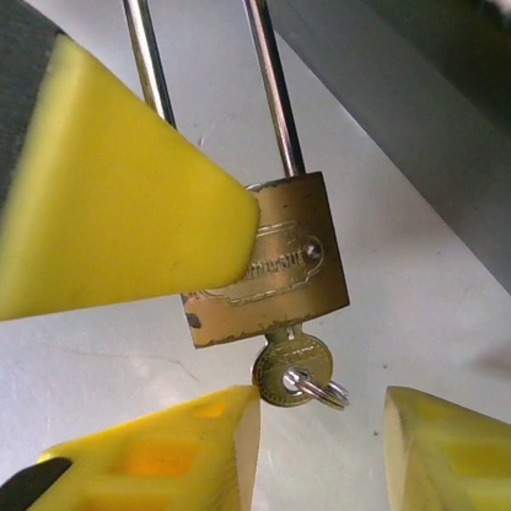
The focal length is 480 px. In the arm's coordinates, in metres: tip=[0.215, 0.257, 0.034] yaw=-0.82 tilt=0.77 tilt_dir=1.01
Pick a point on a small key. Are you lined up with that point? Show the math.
Small key: at (286, 365)
Where the gripper would land, going straight down: (321, 410)
Error right in the picture ≈ -0.005 m
Error up in the picture ≈ 0.008 m
Picture right, in the arm's axes = (cos(yaw), sin(yaw)) = (cos(-0.82), sin(-0.82)) = (0.682, -0.731)
Picture up, in the arm's axes = (-sin(yaw), cos(yaw)) = (0.731, 0.682)
Move = error right * picture right + error up * picture up = -0.005 * (0.682, -0.731) + 0.008 * (0.731, 0.682) = (0.002, 0.009) m
Target = tip + move = (0.215, 0.257) + (0.002, 0.009) = (0.217, 0.266) m
Length of the move = sqrt(0.002^2 + 0.009^2) = 0.009 m
Lined up (within 0.02 m)? 0.009 < 0.02, so yes
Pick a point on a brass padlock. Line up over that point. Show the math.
Brass padlock: at (274, 256)
Where the gripper would land, going straight down: (321, 410)
Error right in the picture ≈ -0.003 m
Error up in the picture ≈ 0.026 m
Picture right, in the arm's axes = (cos(yaw), sin(yaw)) = (cos(-0.82), sin(-0.82)) = (0.682, -0.731)
Picture up, in the arm's axes = (-sin(yaw), cos(yaw)) = (0.731, 0.682)
Move = error right * picture right + error up * picture up = -0.003 * (0.682, -0.731) + 0.026 * (0.731, 0.682) = (0.017, 0.020) m
Target = tip + move = (0.215, 0.257) + (0.017, 0.020) = (0.232, 0.277) m
Length of the move = sqrt(0.017^2 + 0.020^2) = 0.026 m
Lined up before moving (within 0.02 m)? 0.026 >= 0.02, so no
